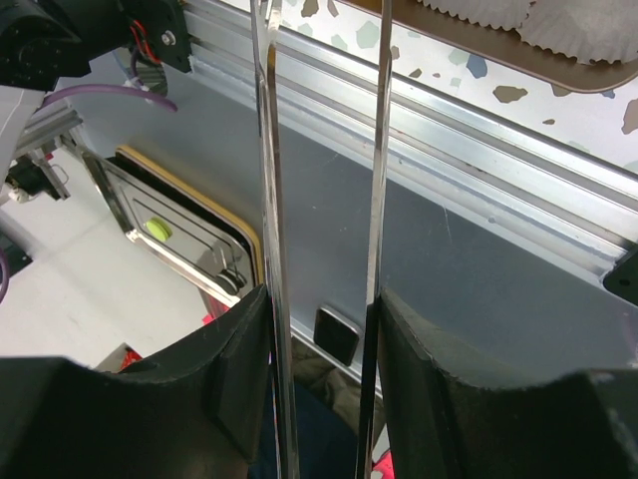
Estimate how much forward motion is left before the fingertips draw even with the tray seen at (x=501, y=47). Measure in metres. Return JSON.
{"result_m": 0.110}
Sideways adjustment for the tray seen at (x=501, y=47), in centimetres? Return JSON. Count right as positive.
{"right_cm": 8.5}
